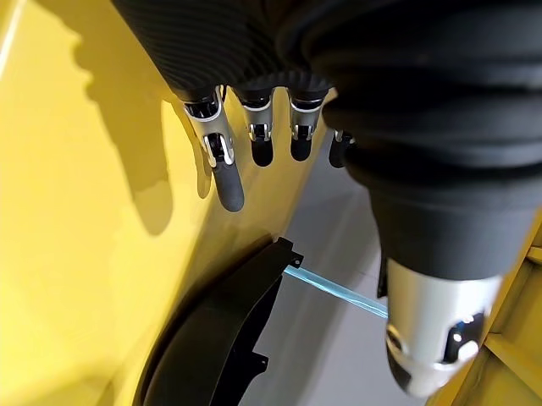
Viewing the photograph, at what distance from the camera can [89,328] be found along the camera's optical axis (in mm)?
119

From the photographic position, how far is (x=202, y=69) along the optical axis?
0.078 meters

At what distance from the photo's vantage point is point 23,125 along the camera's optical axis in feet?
0.213

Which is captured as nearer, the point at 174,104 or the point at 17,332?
the point at 17,332

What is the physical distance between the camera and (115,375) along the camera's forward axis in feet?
0.504

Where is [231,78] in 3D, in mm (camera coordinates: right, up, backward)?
(-14, 42, -80)

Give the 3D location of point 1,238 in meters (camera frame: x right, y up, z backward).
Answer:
(-0.074, -0.005, -0.070)

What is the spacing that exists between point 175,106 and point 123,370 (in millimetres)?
155

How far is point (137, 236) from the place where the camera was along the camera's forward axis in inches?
4.88

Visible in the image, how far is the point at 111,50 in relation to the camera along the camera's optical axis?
0.078 metres

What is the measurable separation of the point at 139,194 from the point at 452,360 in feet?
0.402

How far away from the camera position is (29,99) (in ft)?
0.210

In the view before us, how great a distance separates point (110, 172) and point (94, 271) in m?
0.042

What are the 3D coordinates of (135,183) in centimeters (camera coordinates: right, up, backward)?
(-5.8, 1.4, -10.9)

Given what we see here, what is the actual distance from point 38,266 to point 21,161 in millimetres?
35

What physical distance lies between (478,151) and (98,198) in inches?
4.31

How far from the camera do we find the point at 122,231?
4.45 inches

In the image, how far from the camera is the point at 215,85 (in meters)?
0.084

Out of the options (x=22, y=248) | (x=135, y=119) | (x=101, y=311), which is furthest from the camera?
(x=101, y=311)

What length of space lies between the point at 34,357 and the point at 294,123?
0.162m

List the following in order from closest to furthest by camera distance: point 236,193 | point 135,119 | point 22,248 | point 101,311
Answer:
point 22,248 < point 135,119 < point 101,311 < point 236,193

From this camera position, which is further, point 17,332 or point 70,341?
point 70,341
